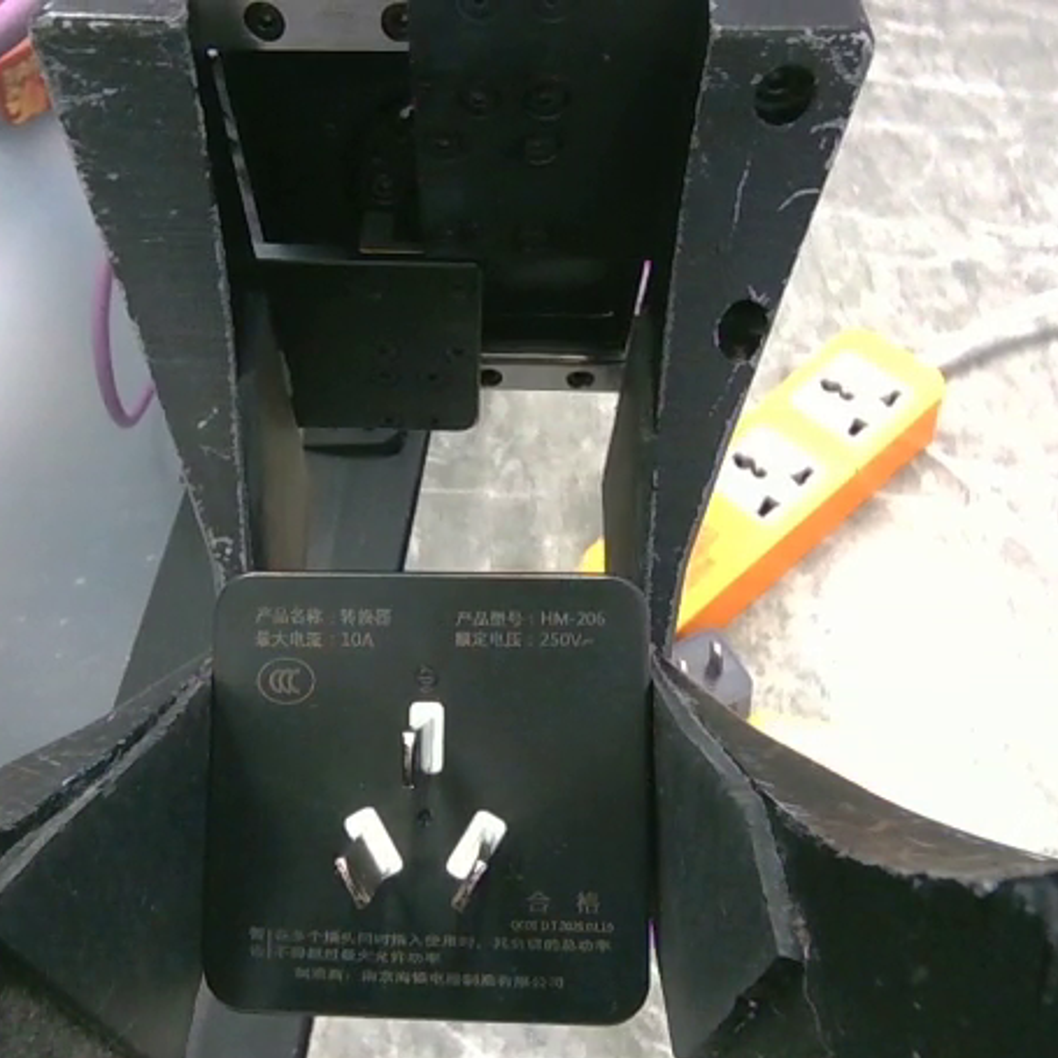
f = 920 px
For an observer opposite the camera and looking at it, does the orange power strip appear to the left of the black cube socket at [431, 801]?
a) no
b) yes
Answer: b
Say the orange power strip is blown leftward. Does it drift toward the edge or the middle of the image?
a) the edge
b) the middle
Answer: b
If someone viewed this photo upside down, would the orange power strip look lower than the black cube socket to them?
a) no
b) yes
Answer: b
Facing the same way as the lens, would the metal pin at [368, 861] be off to your left or right?
a) left
b) right
Answer: a
If the metal pin were slid sideways to the nearer side edge of the photo, which edge would it reach, right or left?
a) right
b) left
Answer: b
